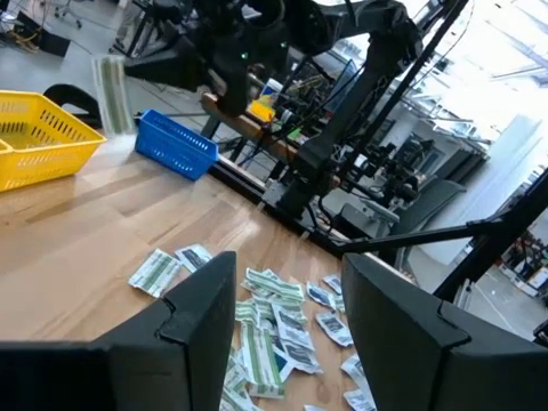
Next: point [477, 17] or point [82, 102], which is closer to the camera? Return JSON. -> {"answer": "point [82, 102]"}
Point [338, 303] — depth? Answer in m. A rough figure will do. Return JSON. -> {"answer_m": 0.6}
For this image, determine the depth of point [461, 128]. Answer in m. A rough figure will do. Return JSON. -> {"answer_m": 4.0}
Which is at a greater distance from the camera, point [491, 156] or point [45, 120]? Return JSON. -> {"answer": "point [491, 156]"}
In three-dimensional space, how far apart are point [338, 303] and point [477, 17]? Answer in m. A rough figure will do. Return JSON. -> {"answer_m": 4.4}
